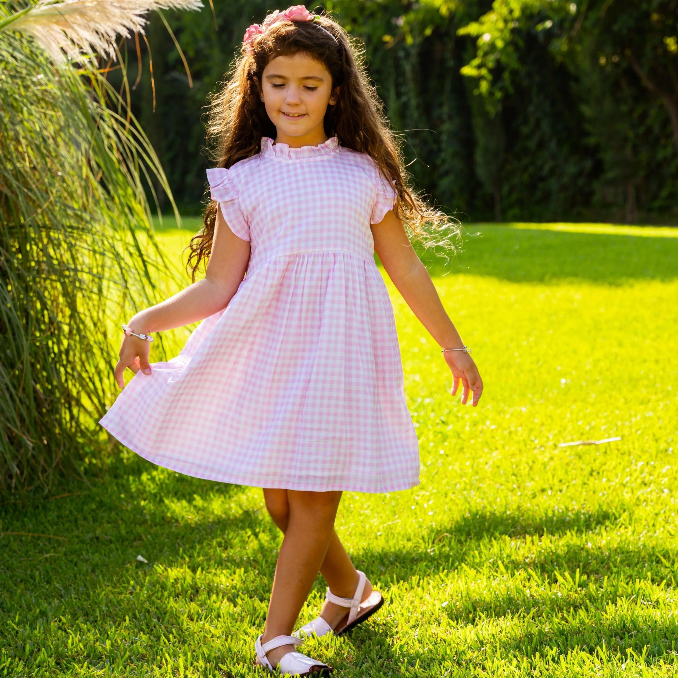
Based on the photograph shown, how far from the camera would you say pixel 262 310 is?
12.3 feet

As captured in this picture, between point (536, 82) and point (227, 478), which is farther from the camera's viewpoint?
point (536, 82)

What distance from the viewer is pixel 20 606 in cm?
453

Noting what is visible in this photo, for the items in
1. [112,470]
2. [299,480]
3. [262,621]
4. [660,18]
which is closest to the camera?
[299,480]

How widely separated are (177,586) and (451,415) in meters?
3.53

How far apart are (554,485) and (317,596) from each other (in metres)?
1.77

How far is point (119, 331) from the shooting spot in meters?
7.28

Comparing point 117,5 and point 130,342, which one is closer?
point 130,342

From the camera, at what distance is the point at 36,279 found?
5.70 metres

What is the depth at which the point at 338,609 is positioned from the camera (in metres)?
4.18

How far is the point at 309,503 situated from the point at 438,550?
142 cm

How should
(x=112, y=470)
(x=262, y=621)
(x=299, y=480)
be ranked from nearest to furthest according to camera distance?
(x=299, y=480)
(x=262, y=621)
(x=112, y=470)

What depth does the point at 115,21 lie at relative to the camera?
506 centimetres

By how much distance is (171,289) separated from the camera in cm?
760

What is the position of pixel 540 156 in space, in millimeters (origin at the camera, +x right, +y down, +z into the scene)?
(4583, -4157, 37844)

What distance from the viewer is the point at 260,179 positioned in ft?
12.9

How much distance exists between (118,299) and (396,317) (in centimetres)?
732

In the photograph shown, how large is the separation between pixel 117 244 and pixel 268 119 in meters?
2.17

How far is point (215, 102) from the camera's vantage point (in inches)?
185

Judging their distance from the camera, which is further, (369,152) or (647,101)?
(647,101)

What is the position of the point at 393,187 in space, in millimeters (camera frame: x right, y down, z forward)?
(134, -372, 4074)

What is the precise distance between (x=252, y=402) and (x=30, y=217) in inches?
77.5

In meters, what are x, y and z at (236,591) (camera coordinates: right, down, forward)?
(-0.29, 0.71, 4.69)
